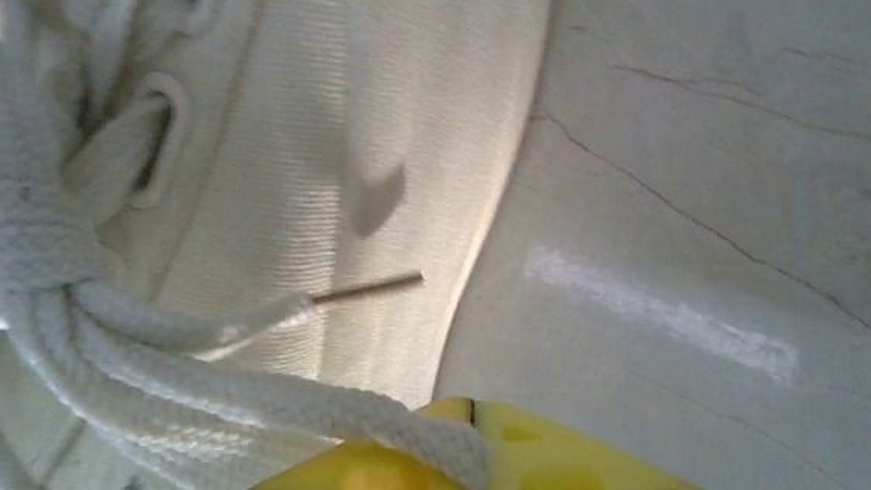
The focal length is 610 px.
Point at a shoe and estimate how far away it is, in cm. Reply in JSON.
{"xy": [259, 57], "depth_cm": 8.0}
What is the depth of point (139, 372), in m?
0.073
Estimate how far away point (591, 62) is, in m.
0.109
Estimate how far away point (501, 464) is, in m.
0.071
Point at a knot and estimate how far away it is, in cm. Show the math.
Position in the image: (36, 245)
Edge pixels: (39, 184), (39, 288)
Size in pixels = 288 - 184 = 104 px
Physical size: about 1.3 cm
Distance from the camera = focal length * physical size / size in pixels = 610 * 1.3 / 104 = 7.6 cm
